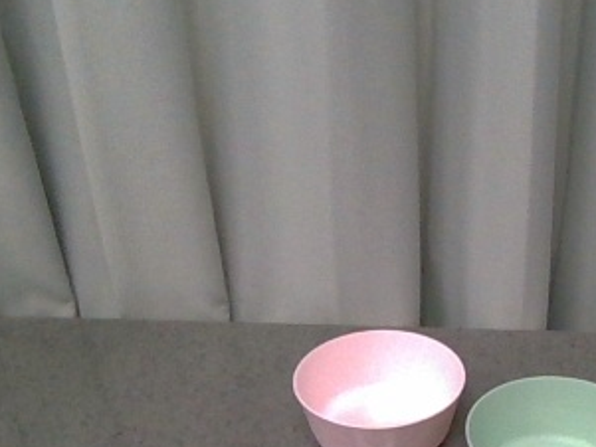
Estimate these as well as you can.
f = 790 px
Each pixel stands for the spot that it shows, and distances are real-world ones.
Between the spot at (86, 372) and the spot at (313, 101), what's the distance? No need to be exact.
Answer: 28 cm.
Compute the norm of the vector from the spot at (133, 333) to the spot at (32, 414). No need to be exact.
Answer: 12 cm.
Depth of the spot at (32, 414) from the viewer? No need to be exact.
Answer: 61 cm.
Is the spot at (313, 101) more distant from the camera than 40 cm? Yes or no?
Answer: Yes.
